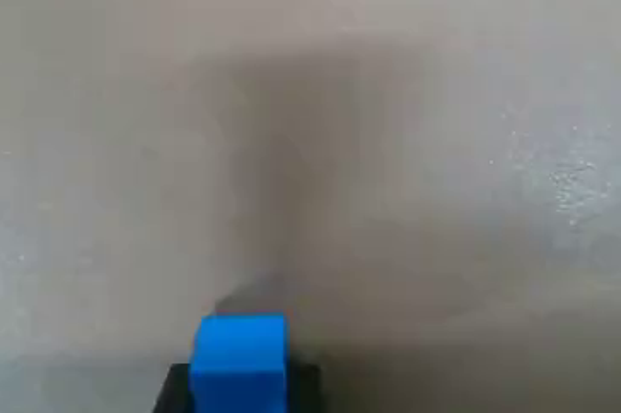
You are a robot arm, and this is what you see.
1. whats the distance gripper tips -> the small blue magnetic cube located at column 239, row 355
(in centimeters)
2.8 cm from the fingertips.
